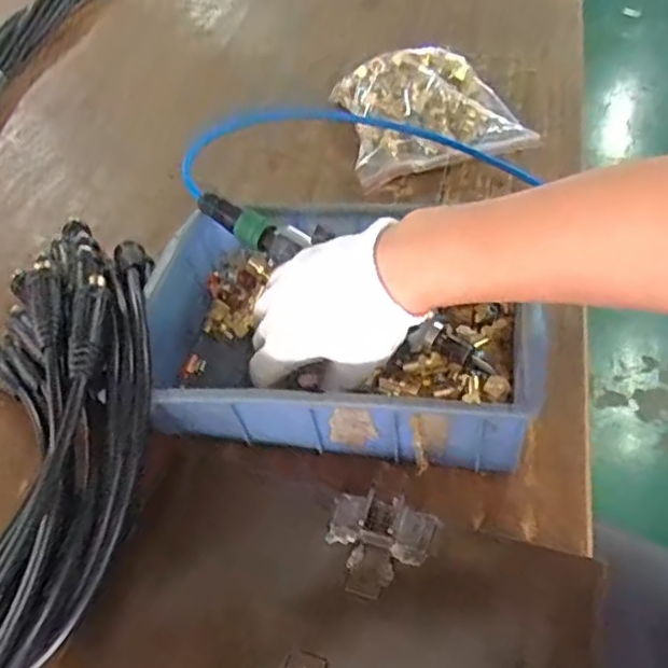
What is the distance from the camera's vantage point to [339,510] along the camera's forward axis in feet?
1.40

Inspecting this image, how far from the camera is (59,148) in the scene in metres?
0.84

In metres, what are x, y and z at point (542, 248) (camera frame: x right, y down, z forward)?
(0.116, -0.048, 0.357)

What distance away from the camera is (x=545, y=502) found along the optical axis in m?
0.43

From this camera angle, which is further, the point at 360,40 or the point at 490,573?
the point at 360,40

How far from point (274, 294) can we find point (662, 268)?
255 mm

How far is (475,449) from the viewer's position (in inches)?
16.91

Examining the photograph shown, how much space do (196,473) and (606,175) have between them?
1.109ft

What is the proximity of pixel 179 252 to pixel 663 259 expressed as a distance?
37.2 cm

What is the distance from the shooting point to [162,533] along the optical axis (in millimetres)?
443

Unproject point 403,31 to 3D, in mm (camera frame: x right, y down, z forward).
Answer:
(115, -500, 1065)

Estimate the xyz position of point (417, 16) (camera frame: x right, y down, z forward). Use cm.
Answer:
(13.7, -52.0, 105.5)

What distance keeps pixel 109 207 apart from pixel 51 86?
343mm

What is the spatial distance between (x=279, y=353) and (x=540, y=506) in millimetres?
203

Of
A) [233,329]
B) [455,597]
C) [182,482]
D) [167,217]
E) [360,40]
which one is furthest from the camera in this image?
[360,40]

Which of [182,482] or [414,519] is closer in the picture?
[414,519]

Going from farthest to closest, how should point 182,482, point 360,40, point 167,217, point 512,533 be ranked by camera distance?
1. point 360,40
2. point 167,217
3. point 182,482
4. point 512,533

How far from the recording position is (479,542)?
1.312 ft

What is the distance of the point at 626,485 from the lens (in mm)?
1323

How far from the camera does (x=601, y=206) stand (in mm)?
347

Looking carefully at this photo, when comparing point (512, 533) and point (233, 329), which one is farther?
point (233, 329)

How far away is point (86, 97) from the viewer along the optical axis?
35.74 inches

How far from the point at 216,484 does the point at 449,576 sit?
177 millimetres
